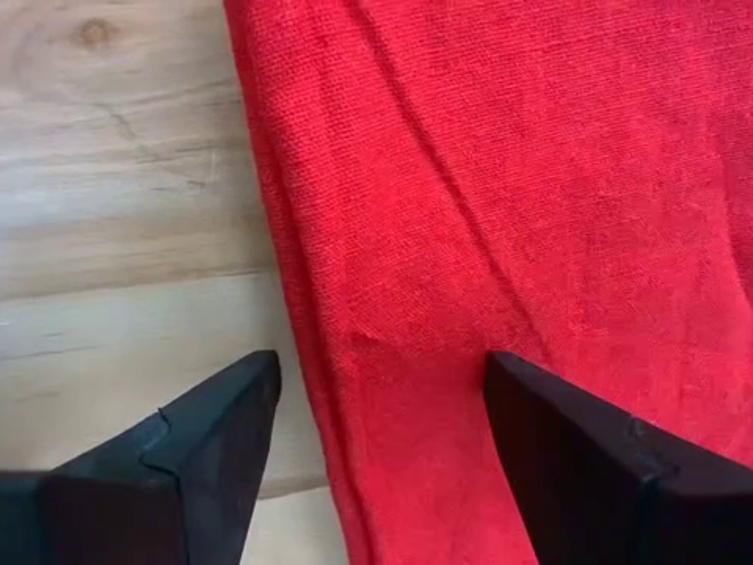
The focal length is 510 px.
What forward advance puts the fingertips level with the red napkin at 540,187?
1.0 cm
In the wrist cam, what up/down offset separates the end effector's pointing axis from the red napkin at 540,187?
Up: 3.9 cm
Does the end effector need a leftward or rightward shift to align with the red napkin at 540,187?
Right
